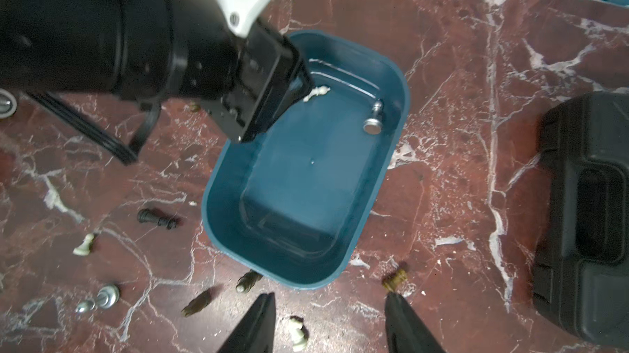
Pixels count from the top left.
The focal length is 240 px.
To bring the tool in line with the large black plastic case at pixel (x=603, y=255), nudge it right.
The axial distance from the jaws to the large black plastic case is 4.6 inches.
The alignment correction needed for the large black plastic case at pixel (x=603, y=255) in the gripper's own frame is 11.0 inches right and 3.6 inches down.
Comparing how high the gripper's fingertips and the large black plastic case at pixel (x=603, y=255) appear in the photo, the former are lower.
